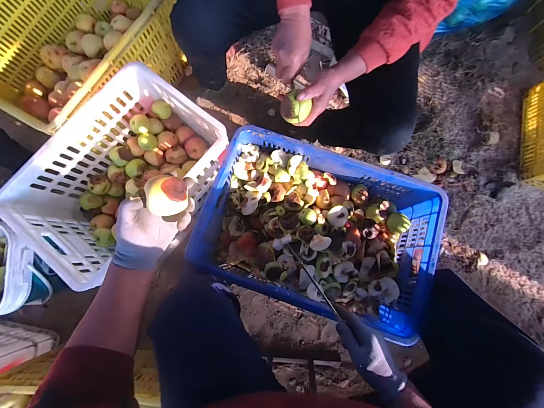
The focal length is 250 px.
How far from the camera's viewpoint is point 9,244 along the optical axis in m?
0.642

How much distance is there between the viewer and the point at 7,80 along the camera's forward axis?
33.11 inches

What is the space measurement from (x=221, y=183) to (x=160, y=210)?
0.326 metres

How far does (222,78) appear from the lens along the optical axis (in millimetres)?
776

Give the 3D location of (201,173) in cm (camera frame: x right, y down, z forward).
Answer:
(-19.0, -8.1, 66.9)

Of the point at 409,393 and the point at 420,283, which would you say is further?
the point at 420,283

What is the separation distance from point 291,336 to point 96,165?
85.6 centimetres

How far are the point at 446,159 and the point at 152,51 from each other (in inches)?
44.19

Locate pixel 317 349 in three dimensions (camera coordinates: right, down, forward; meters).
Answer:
(0.150, 0.483, 0.828)

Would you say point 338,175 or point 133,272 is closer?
point 133,272

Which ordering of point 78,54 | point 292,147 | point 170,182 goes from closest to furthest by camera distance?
point 170,182 < point 292,147 < point 78,54

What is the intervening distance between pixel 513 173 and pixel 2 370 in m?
1.747

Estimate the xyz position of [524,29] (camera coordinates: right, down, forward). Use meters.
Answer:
(1.098, -0.761, 1.087)

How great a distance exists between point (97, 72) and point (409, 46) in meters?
0.773

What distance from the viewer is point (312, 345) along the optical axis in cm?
83.1

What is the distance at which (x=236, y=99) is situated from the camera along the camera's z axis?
1.012 m

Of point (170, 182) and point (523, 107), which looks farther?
point (523, 107)

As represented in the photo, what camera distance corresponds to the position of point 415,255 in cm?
79.7

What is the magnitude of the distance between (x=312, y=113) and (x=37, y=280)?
34.36 inches

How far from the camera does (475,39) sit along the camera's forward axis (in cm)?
106.5

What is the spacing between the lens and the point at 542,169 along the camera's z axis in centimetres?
89.9

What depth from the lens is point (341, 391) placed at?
2.648 feet

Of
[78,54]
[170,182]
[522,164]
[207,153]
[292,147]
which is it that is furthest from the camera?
[522,164]
